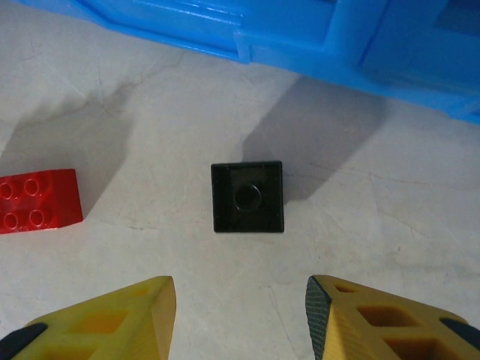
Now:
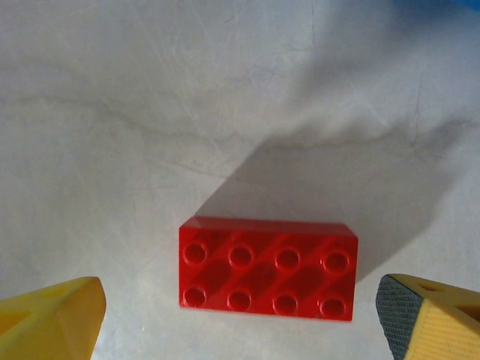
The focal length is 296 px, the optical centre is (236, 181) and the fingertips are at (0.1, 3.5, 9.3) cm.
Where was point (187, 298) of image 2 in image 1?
out of view
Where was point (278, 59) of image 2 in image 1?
[16, 67]
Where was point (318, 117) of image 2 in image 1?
[45, 100]
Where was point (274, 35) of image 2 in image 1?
[10, 52]
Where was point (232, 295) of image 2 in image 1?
out of view
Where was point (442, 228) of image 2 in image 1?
[133, 159]
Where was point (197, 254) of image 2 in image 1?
out of view
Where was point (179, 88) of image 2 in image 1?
out of view
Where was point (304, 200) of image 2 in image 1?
[48, 157]
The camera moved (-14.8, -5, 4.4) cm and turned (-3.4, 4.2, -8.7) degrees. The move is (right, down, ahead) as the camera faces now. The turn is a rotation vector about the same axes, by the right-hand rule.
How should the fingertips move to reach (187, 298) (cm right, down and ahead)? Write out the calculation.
Match in image 1: out of view, so can't triangulate
Depth ≈ 10.7 cm
Right of the camera = (x − centre x) × depth / focal length = (187 − 236) × 10.7 / 296 = -1.8 cm
Down from the camera = (y − centre y) × depth / focal length = (298 − 181) × 10.7 / 296 = 4.2 cm
Offset = (right, down, depth) − fingertips = (-1.8, 4.2, 10.7) − (0.1, 3.5, 9.3) = (-1.9, 0.7, 1.4) cm
Between the fingers? maybe
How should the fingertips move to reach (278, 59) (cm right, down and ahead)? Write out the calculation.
Match in image 1: (16, 67)
Lens distortion: small
With the camera's turn undone = (16, 67) rotated by (3.4, -4.2, 8.7) degrees = (-3, 2)
Parallax in x = -3 − 278 = -281 px
Pixels from centre = -3 − 236 = -239 px
Depth = (focal length × move right − pixels from centre × move ahead) / parallax = (296 × (-14.8) − (-239) × 4.4) / (-281) = (-4380.8 − (-1051.6)) / (-281) = -3329.2 / (-281) = 11.8 cm
Right of the camera = (x − centre x) × depth / focal length = (278 − 236) × 11.8 / 296 = 1.7 cm
Down from the camera = (y − centre y) × depth / focal length = (59 − 181) × 11.8 / 296 = -4.9 cm
Offset = (right, down, depth) − fingertips = (1.7, -4.9, 11.8) − (0.1, 3.5, 9.3) = (1.6, -8.4, 2.5) cm
Between the fingers? no
